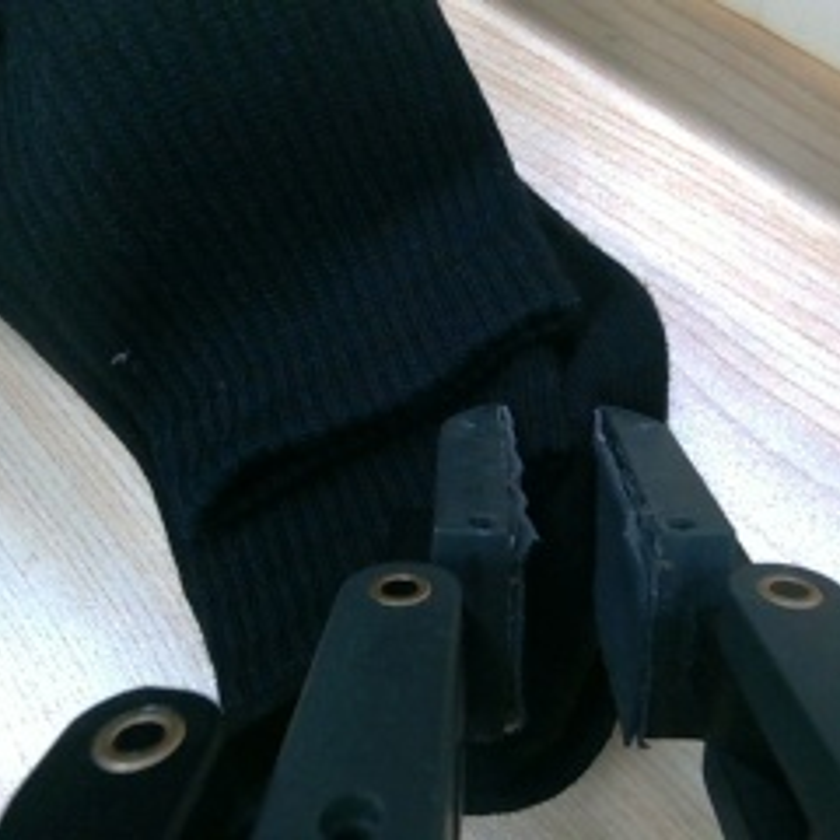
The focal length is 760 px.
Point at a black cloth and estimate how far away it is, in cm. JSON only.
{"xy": [208, 183], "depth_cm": 10.3}
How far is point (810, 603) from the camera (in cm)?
6.2
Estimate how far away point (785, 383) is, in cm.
12.9
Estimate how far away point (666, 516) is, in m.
0.07
